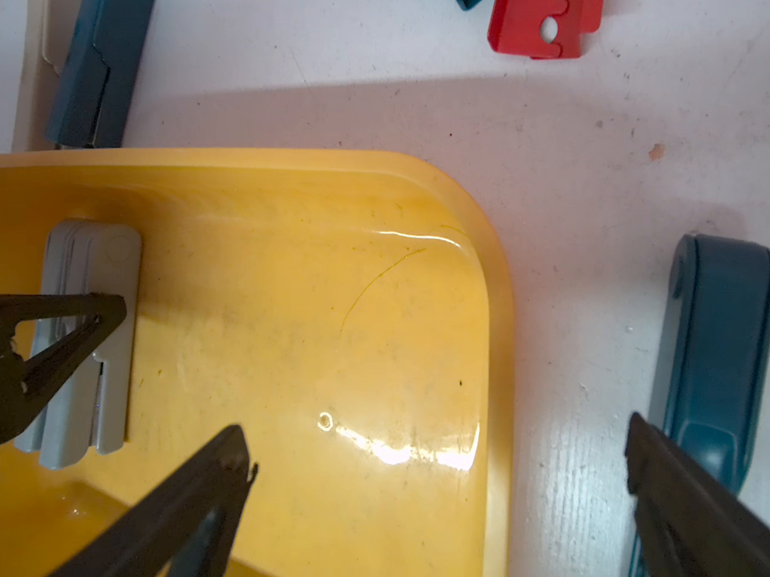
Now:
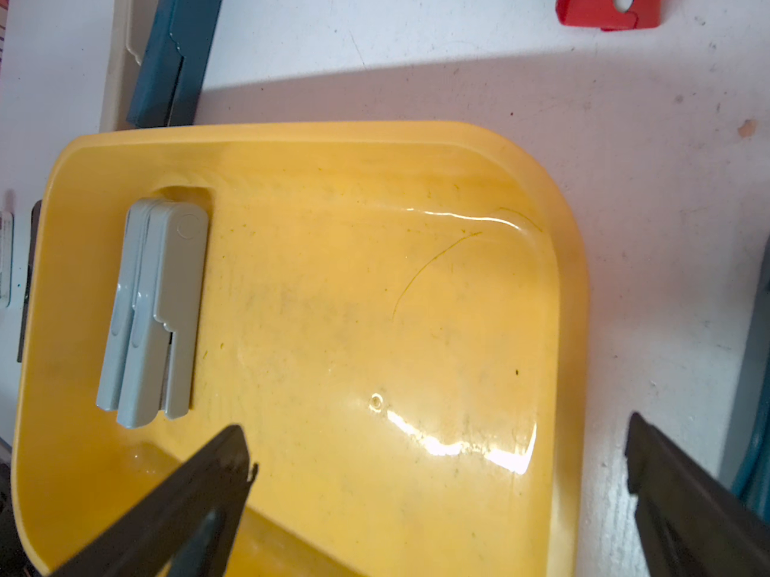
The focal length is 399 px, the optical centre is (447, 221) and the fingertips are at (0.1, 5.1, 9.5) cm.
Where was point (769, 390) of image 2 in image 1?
[674, 389]
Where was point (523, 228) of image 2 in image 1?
[463, 246]
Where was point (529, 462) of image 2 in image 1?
[472, 468]
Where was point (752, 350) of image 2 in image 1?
[663, 352]
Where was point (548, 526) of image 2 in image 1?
[486, 527]
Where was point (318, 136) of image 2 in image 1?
[255, 162]
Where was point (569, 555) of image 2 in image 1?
[510, 553]
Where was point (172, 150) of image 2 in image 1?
[100, 172]
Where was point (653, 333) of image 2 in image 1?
[581, 340]
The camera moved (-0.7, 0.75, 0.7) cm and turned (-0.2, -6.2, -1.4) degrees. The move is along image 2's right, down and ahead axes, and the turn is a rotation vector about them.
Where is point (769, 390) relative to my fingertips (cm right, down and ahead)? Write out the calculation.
Match in image 1: (674, 389)
Lens distortion: small
Corrected for the turn = (674, 389) rotated by (0.2, 6.2, 1.4) degrees = (730, 406)
Disparity in x = 730 - 769 = -39 px
Pixels from centre = 730 - 447 = 283 px
Depth = (focal length · move right - pixels from centre · move ahead) / disparity = (399 · (-0.7) - 283 · 0.7) / (-39) = (-279.3 - 198.1) / (-39) = -477.4 / (-39) = 12.2 cm
Right of the camera ≈ 9.9 cm
Down from the camera ≈ 4.8 cm
From the fingertips = (right, down, depth) - fingertips = (9.9, 4.8, 12.2) - (0.1, 5.1, 9.5) = (9.8, -0.3, 2.7) cm
Between the fingers? no
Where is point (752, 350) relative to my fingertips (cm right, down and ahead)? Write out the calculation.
Match in image 1: (663, 352)
Lens distortion: small
Corrected for the turn = (663, 352) rotated by (0.2, 6.2, 1.4) degrees = (719, 365)
Disparity in x = 719 - 752 = -33 px
Pixels from centre = 719 - 447 = 272 px
Depth = (focal length · move right - pixels from centre · move ahead) / disparity = (399 · (-0.7) - 272 · 0.7) / (-33) = (-279.3 - 190.4) / (-33) = -469.7 / (-33) = 14.2 cm
Right of the camera ≈ 10.9 cm
Down from the camera ≈ 4.3 cm
From the fingertips = (right, down, depth) - fingertips = (10.9, 4.3, 14.2) - (0.1, 5.1, 9.5) = (10.8, -0.8, 4.7) cm
Between the fingers? no
